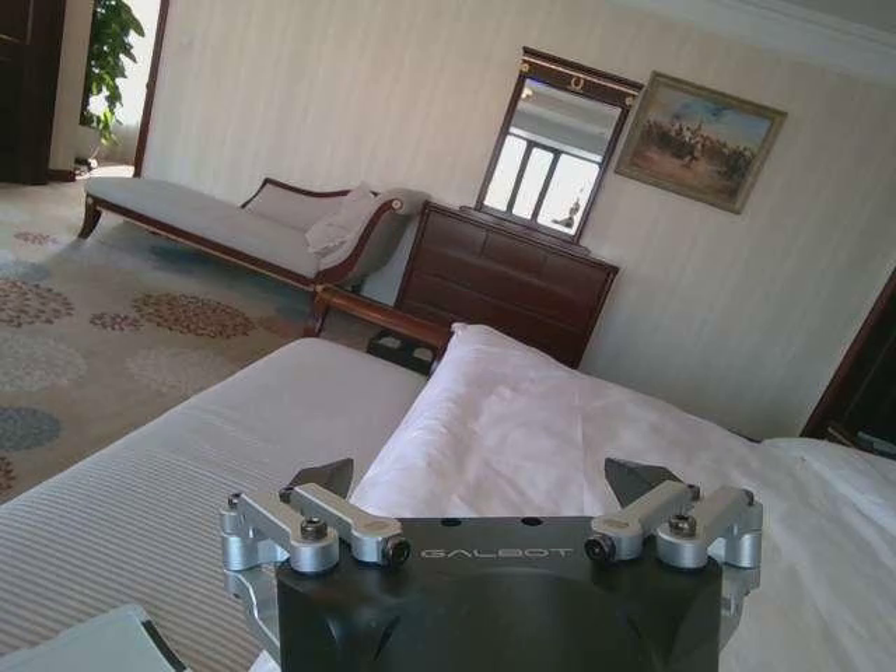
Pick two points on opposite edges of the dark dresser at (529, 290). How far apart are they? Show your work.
Real size ≈ 112.8 cm
Edge pixels: (412, 252), (598, 313)
Size in pixels = √((598 − 412)² + (313 − 252)²) = 196 px
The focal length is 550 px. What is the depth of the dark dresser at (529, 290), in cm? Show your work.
Distance from the camera = focal length × real size ÷ size in pixels = 550 × 112.8 ÷ 196 = 316.5 cm
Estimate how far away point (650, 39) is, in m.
3.203
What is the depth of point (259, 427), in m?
1.141
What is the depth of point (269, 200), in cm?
364.6
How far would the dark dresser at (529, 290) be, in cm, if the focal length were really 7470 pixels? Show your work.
Distance from the camera = focal length × real size ÷ size in pixels = 7470 × 112.8 ÷ 196 = 4299.1 cm
